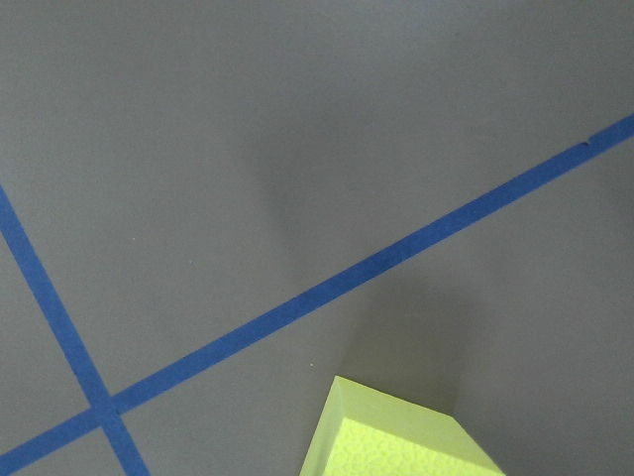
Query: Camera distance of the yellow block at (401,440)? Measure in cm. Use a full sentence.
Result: In this image, the depth of the yellow block at (401,440) is roughly 16cm.
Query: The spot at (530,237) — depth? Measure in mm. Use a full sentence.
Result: In camera coordinates, the spot at (530,237) has a depth of 226mm.
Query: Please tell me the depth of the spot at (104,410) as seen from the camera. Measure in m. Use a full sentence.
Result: The distance between the lens and the spot at (104,410) is 0.22m.
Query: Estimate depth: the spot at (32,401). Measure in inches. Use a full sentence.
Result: Relative to the camera, the spot at (32,401) sits at a depth of 9in.
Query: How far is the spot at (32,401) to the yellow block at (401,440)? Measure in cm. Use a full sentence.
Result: distance from the spot at (32,401) to the yellow block at (401,440) is roughly 17cm
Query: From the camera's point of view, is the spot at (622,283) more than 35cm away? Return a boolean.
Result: false
